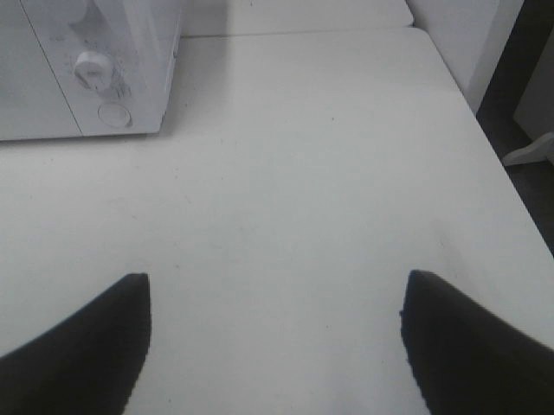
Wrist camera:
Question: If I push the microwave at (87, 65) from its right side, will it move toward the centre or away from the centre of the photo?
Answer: away from the centre

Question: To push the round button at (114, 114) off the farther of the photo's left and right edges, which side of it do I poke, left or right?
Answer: left

